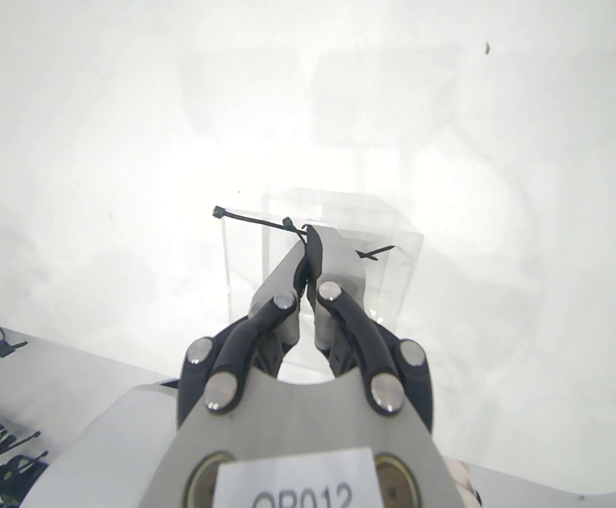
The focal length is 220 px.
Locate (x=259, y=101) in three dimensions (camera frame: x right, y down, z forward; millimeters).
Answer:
(-34, -76, 119)

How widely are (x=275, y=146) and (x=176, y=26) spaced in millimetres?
78

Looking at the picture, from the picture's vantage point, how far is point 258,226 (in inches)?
5.82

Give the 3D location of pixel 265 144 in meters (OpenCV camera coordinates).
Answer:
(-0.033, -0.056, 0.127)

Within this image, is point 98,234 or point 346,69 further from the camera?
point 98,234

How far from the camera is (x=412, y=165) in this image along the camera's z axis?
0.365 feet

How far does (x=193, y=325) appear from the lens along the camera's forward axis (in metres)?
0.204

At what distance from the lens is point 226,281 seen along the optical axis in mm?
173

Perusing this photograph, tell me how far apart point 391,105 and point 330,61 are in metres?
0.037

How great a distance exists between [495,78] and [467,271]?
0.092 m

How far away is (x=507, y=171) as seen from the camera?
0.101m

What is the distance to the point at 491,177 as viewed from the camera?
10.4cm

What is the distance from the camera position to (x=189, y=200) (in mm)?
154

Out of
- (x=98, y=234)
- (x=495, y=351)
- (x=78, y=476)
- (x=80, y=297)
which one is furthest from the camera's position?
(x=78, y=476)

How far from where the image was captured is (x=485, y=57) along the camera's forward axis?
0.297ft

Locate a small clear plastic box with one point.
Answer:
[390, 239]

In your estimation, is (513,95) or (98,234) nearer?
(513,95)

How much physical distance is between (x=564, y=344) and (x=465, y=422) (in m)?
0.094
